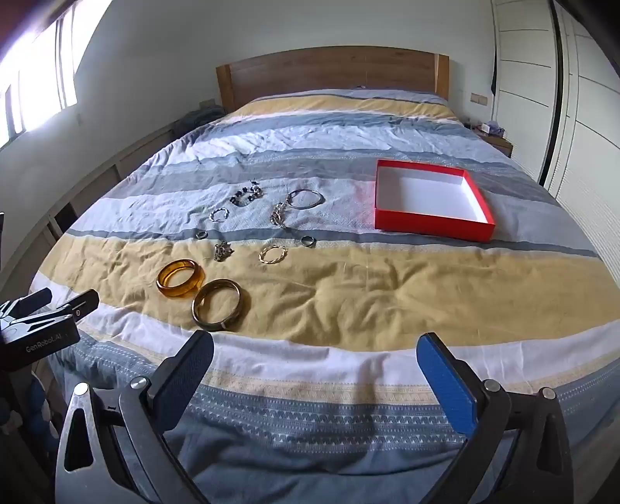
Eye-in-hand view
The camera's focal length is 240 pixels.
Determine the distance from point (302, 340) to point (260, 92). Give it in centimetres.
Around 202.9cm
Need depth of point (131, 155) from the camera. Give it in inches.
Around 49.3in
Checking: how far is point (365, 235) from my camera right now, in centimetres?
Around 36.8cm
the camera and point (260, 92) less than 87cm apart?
Nope
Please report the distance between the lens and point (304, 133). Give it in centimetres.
Around 85.3cm
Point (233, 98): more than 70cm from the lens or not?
Yep
